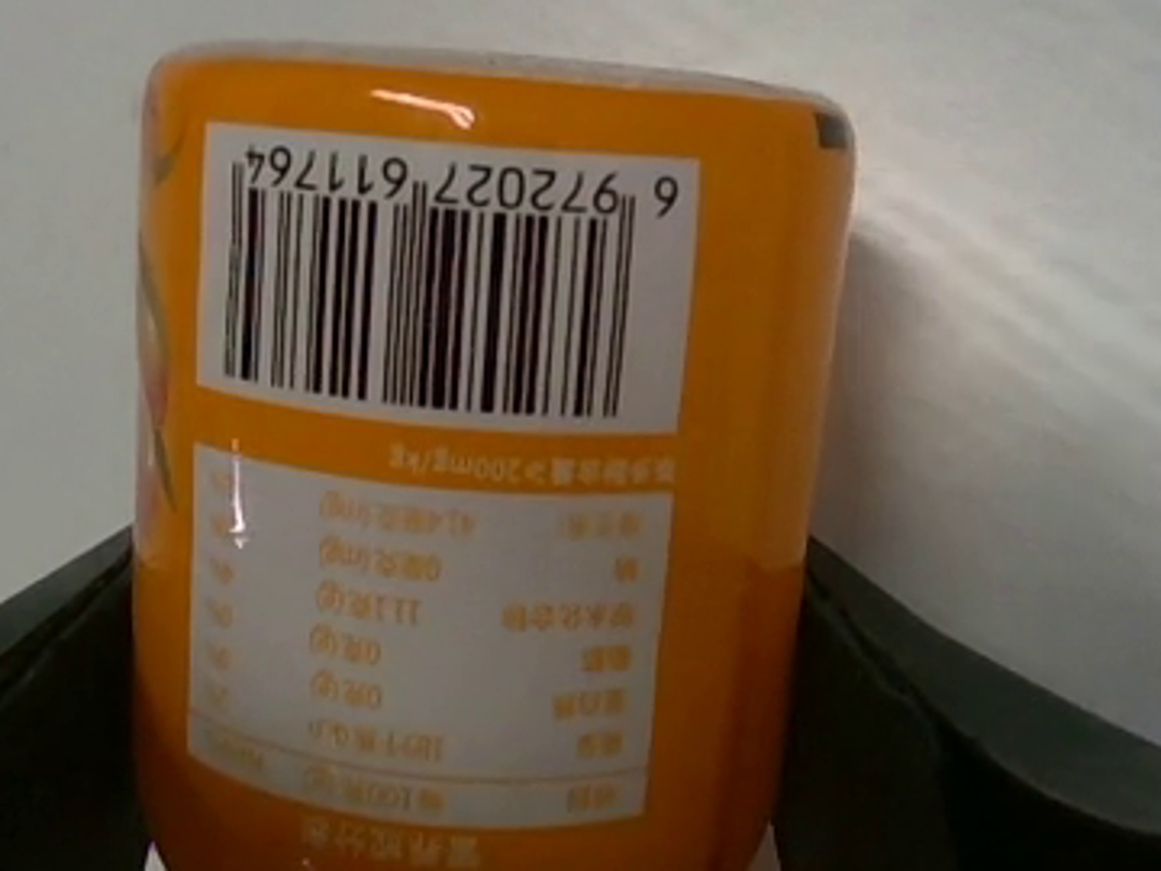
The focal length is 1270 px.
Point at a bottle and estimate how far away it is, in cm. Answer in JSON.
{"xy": [485, 320], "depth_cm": 9.3}
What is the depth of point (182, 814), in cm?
10.7
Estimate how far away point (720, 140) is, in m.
0.095
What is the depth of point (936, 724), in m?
0.086
